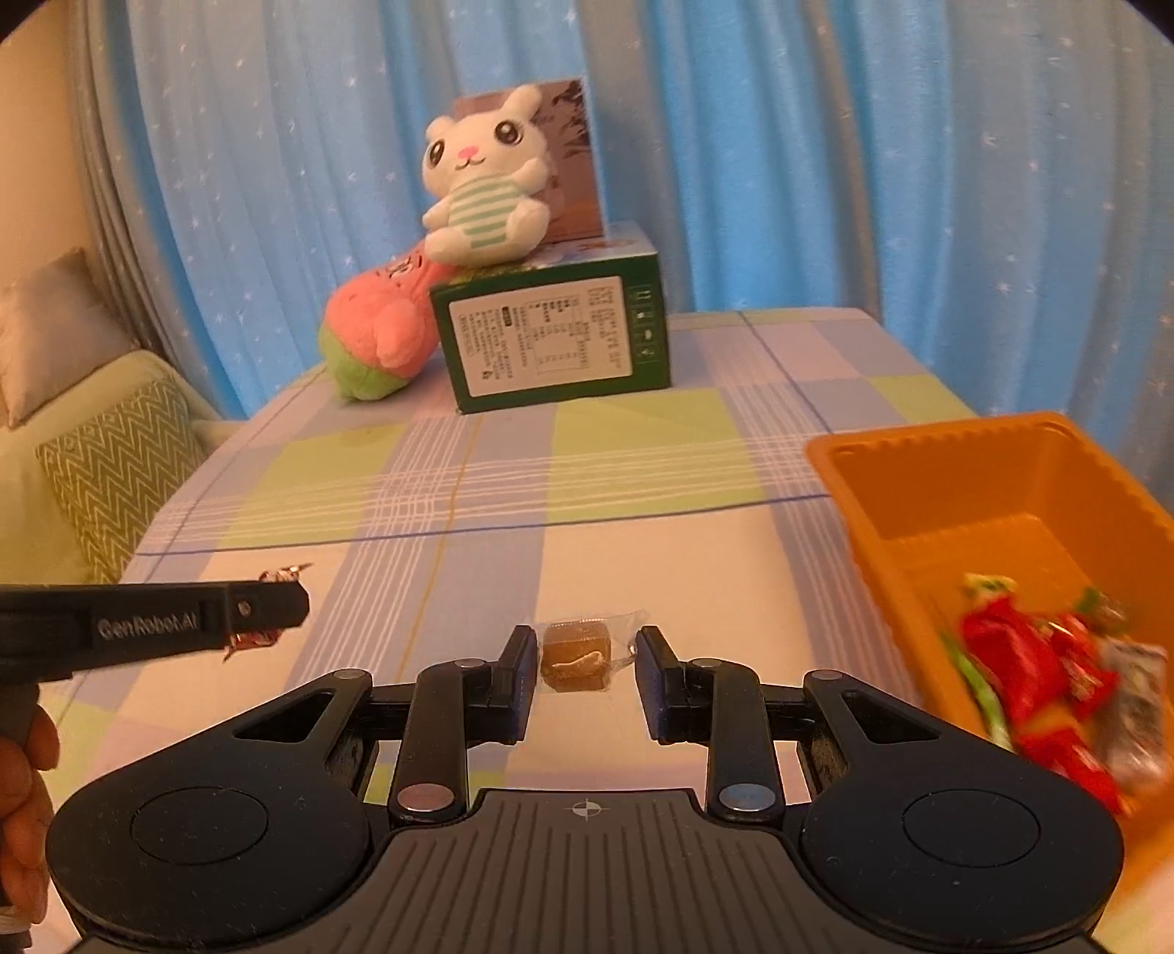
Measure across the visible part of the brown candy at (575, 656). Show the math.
Physical size ≈ 1.8 cm
Edges: (574, 621), (576, 690)
Size in pixels = √((576 − 574)² + (690 − 621)²) = 69 px
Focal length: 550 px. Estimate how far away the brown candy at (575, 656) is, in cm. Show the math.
Depth = focal length × physical size / size in pixels = 550 × 1.8 / 69 = 14.3 cm
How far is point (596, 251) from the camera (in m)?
0.47
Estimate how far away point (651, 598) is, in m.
0.30
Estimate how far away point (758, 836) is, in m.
0.05
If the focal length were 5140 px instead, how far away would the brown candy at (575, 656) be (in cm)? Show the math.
Depth = focal length × physical size / size in pixels = 5140 × 1.8 / 69 = 134.1 cm
